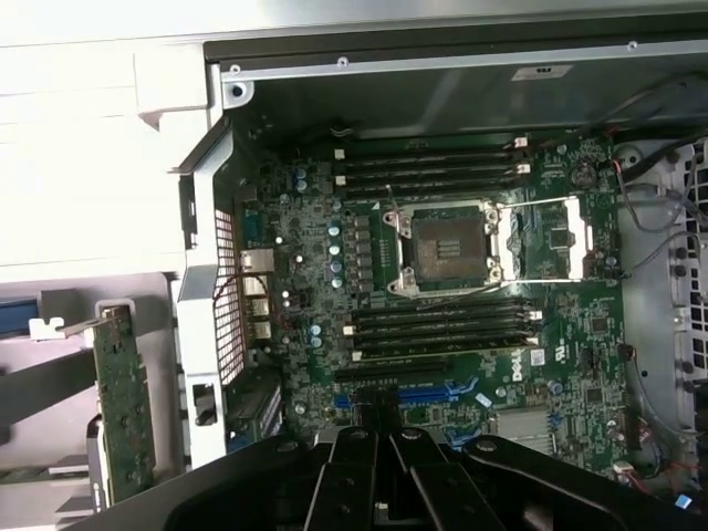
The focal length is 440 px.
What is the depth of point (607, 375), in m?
0.358
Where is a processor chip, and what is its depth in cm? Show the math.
Location: (448, 246)
Edges: (414, 249), (486, 246)
Size in the image = sqrt((486 - 414)**2 + (249 - 246)**2) = 72 px
Real size ~ 5.8 cm
Distance from the camera = focal length * real size / size in the image = 440 * 5.8 / 72 = 35.4 cm
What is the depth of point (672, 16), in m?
0.202
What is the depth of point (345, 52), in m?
0.200
